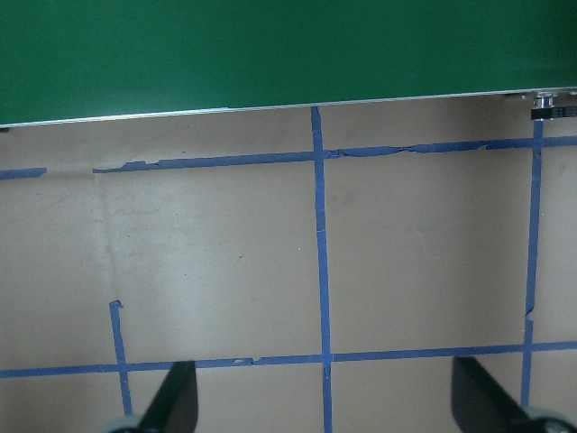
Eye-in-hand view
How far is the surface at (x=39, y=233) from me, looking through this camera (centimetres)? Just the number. 48
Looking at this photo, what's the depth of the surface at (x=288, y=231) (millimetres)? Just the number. 474
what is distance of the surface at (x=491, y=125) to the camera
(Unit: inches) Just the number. 18
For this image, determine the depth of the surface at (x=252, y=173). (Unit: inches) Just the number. 18
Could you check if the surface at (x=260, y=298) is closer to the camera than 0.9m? yep
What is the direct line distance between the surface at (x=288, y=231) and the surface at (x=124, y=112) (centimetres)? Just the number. 21
